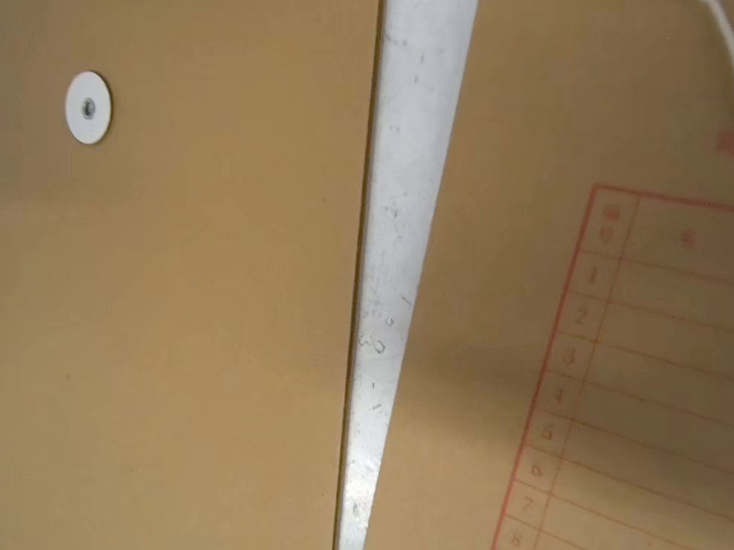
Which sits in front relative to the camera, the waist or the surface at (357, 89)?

Not in this picture.

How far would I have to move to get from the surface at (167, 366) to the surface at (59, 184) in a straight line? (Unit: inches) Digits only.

3.5

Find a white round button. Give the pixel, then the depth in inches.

(89, 108), 7.9 inches

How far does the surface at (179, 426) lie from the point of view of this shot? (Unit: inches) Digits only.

7.4

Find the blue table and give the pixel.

Not in frame.

